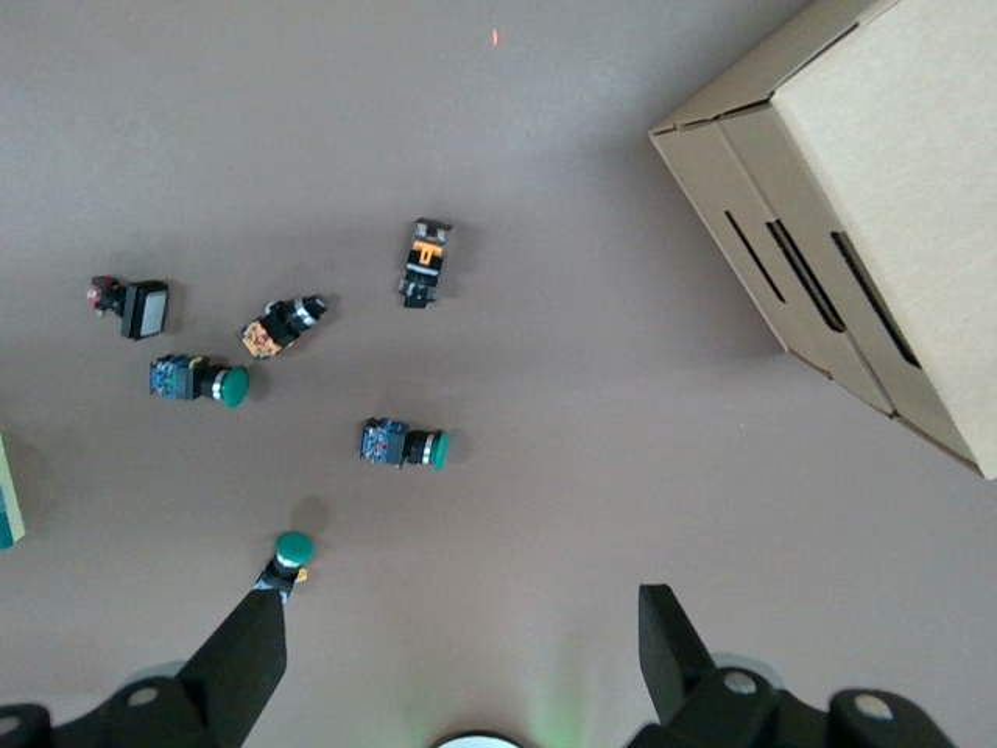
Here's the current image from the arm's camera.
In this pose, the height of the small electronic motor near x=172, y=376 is 3.3 cm.
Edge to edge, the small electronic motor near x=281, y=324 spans 3.8 cm.
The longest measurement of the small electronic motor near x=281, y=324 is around 7.9 cm.
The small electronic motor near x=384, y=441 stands 2.9 cm high.
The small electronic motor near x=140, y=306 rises 3.4 cm from the table.
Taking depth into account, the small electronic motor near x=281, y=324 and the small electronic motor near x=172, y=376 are 11.5 cm apart.
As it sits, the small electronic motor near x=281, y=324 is 2.7 cm tall.
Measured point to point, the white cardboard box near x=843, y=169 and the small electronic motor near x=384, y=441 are 42.7 cm apart.
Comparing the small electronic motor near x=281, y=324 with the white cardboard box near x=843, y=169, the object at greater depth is the small electronic motor.
